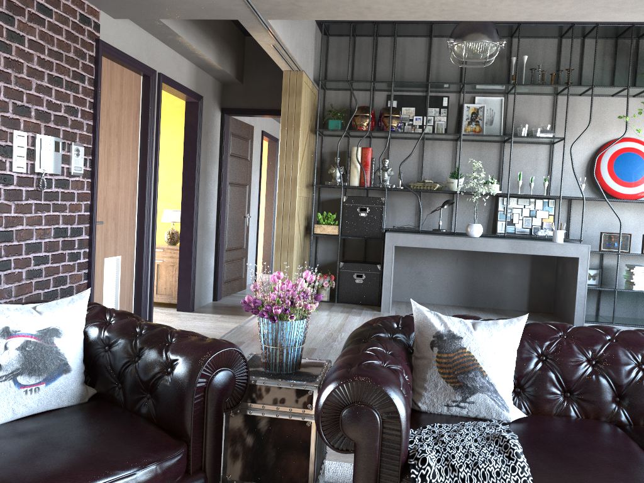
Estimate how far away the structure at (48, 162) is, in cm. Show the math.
Opposite edges: (46, 135), (44, 189)
Real size ≈ 37.5 cm
Size in the image = sqrt((46 - 44)^2 + (189 - 135)^2) = 54 px
Focal length ≈ 560 px
Depth = focal length * real size / size in the image = 560 * 37.5 / 54 = 388.9 cm
